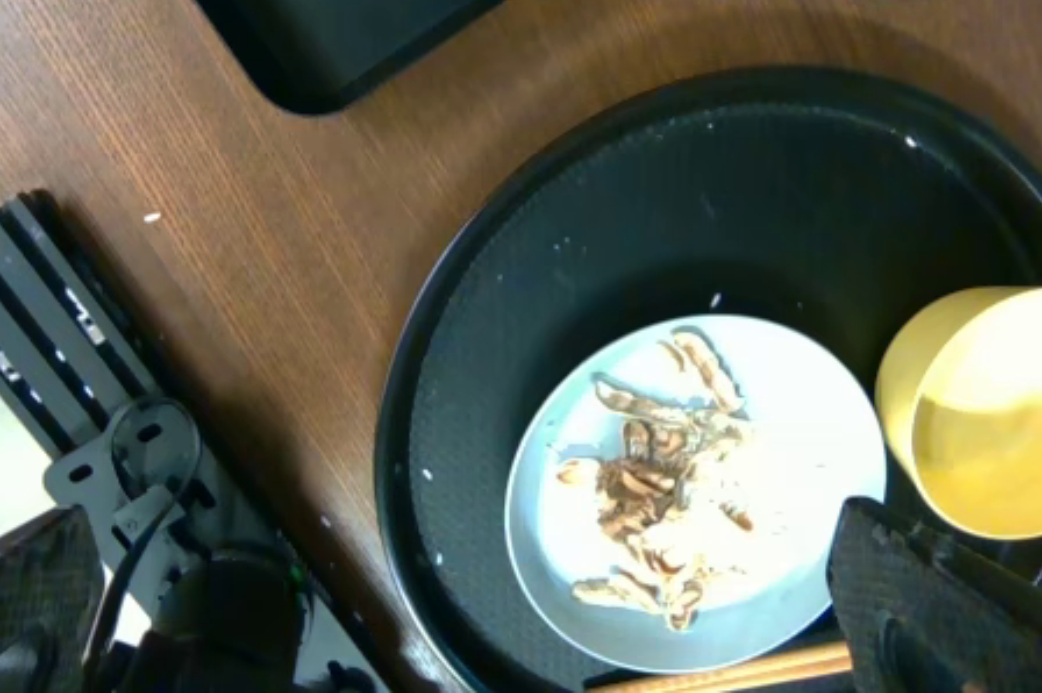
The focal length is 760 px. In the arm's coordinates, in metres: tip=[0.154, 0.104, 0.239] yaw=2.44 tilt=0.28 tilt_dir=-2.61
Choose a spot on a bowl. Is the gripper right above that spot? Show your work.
Bowl: at (1019, 375)
Where the gripper would land: (418, 243)
Gap right in the picture ≈ 0.295 m
Gap up in the picture ≈ -0.065 m
Picture right, in the arm's axes = (cos(yaw), sin(yaw)) = (cos(2.44), sin(2.44)) = (-0.764, 0.645)
Picture up, in the arm's axes = (-sin(yaw), cos(yaw)) = (-0.645, -0.764)
Move = gap right * picture right + gap up * picture up = 0.295 * (-0.764, 0.645) + (-0.065) * (-0.645, -0.764) = (-0.183, 0.240) m
Target = tip + move = (0.154, 0.104) + (-0.183, 0.240) = (-0.029, 0.344) m
Length of the move = sqrt((-0.183)^2 + 0.240^2) = 0.302 m
Lined up (within 0.02 m)? 0.302 >= 0.02, so no
